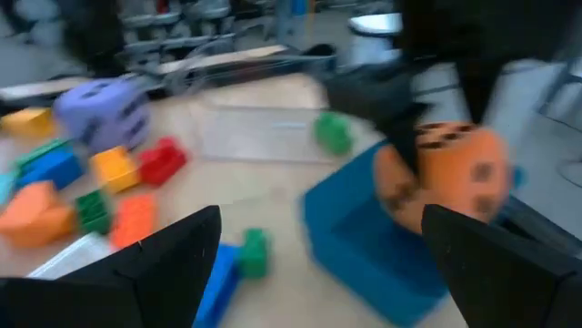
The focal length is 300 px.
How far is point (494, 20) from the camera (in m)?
0.163
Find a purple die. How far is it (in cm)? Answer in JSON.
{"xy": [102, 109], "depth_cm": 36.5}
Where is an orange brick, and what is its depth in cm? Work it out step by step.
Pixel: (136, 210)
Opposite edges: (115, 217), (154, 223)
Apparent size = √((154 − 115)² + (223 − 217)²) = 39 px
Actual size ≈ 4.0 cm
Depth = focal length × actual size ÷ apparent size = 300 × 4.0 ÷ 39 = 30.8 cm
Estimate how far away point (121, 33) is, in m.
0.455
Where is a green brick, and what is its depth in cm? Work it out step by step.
Pixel: (253, 255)
Opposite edges: (252, 278), (255, 229)
Apparent size = √((255 − 252)² + (278 − 229)²) = 49 px
Actual size ≈ 4.3 cm
Depth = focal length × actual size ÷ apparent size = 300 × 4.3 ÷ 49 = 26.3 cm
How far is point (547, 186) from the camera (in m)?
1.557
